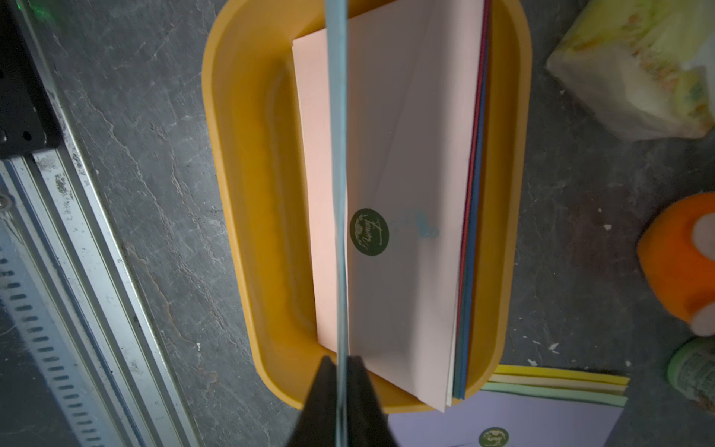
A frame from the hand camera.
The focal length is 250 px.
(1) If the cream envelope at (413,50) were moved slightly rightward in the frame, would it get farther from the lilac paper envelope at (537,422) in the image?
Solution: no
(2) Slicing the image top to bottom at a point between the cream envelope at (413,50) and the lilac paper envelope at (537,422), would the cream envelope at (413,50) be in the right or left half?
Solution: left
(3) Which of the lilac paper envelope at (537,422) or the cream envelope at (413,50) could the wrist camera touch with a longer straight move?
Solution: the lilac paper envelope
